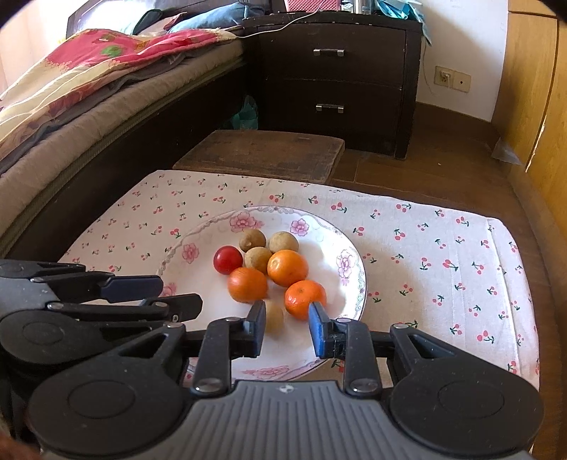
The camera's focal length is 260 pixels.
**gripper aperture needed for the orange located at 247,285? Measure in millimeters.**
33 mm

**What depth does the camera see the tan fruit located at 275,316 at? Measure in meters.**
0.203 m

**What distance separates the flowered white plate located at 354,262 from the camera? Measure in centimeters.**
22.0 cm

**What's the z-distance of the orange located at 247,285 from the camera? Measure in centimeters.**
20.9 cm

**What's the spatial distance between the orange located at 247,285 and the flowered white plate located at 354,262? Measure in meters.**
0.092 m

